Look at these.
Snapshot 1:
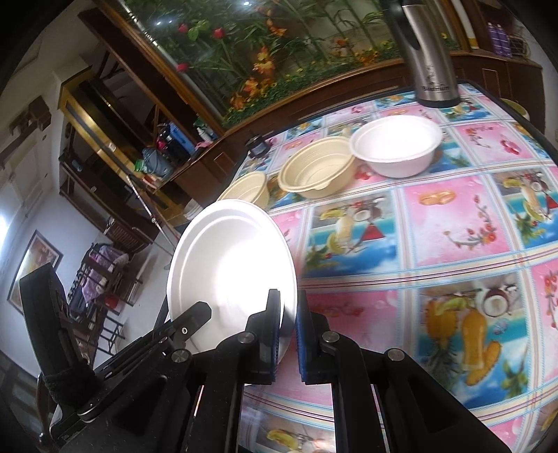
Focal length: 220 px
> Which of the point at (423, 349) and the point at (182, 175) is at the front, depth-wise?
Looks like the point at (423, 349).
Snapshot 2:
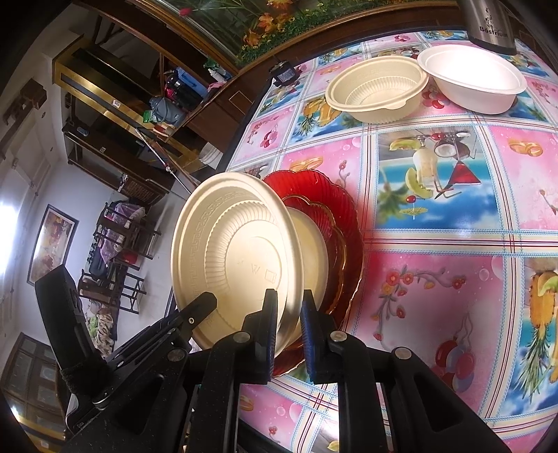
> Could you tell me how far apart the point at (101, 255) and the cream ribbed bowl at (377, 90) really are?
I'd say 387.2 cm.
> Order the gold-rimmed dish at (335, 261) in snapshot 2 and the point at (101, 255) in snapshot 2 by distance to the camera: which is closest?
The gold-rimmed dish at (335, 261) in snapshot 2, I think.
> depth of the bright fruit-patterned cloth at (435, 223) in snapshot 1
It's roughly 21.0 cm from the lens.
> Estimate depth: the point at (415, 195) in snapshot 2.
I'd say 17.0 cm.
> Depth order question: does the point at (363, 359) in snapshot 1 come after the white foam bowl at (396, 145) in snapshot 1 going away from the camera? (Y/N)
N
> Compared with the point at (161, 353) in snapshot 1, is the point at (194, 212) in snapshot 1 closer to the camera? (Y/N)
N
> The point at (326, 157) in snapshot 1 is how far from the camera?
Estimated at 39.1 cm.
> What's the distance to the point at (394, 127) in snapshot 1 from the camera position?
About 29.6 cm.
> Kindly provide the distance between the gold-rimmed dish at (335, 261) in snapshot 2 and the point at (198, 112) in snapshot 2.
Somewhere around 161.8 cm.
